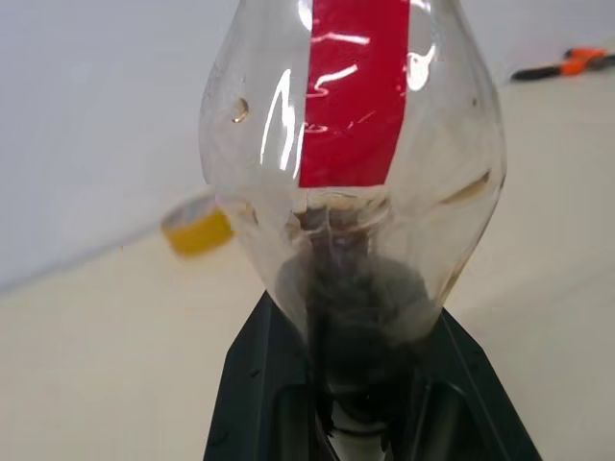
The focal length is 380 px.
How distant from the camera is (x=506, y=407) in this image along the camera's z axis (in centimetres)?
6.1

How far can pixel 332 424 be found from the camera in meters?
0.07

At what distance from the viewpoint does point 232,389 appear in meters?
0.06

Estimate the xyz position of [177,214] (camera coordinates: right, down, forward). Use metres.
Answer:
(-0.173, -0.023, 0.493)

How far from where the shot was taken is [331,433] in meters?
0.07

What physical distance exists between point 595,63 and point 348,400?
27.66 inches

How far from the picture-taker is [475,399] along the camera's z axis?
0.06 metres

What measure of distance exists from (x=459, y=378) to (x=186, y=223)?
1.384 ft

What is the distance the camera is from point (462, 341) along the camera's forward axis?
72mm

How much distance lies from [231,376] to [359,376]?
0.073 ft

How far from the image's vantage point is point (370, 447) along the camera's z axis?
69 millimetres

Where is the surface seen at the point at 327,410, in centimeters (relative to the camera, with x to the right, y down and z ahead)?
(0.3, 3.3, 6.9)

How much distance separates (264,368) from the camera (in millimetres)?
64

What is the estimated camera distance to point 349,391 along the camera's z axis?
0.07 m

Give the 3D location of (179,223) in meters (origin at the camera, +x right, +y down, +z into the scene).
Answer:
(-0.159, -0.011, 0.460)
